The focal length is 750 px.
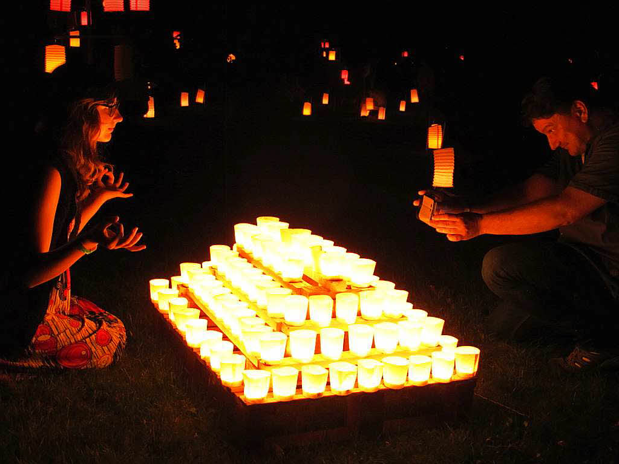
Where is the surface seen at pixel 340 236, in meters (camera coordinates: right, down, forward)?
(0.29, 0.04, 7.03)

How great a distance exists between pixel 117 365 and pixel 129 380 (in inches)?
8.6

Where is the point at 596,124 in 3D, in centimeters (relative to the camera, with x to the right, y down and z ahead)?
(147, -55, 383)

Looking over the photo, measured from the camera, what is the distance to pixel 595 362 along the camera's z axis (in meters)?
3.86

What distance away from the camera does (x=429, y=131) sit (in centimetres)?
584

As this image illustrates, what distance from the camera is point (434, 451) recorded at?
10.2 ft

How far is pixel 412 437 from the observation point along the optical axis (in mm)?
3221

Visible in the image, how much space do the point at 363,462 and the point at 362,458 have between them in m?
0.03

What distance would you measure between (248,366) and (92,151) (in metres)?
1.32

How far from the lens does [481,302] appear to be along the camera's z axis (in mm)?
5083

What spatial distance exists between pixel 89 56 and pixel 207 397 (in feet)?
32.7

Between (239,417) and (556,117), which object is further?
(556,117)

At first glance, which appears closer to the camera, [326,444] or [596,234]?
[326,444]

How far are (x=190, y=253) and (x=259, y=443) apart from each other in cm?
338

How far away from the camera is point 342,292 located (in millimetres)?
3580

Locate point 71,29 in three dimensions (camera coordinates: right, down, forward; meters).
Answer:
(-3.19, -2.70, 9.98)

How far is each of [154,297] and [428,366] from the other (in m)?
1.89

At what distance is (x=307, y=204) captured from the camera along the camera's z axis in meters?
8.39

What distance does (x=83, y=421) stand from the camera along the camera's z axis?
3.27m

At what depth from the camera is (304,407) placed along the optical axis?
3135mm

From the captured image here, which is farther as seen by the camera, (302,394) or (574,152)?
(574,152)
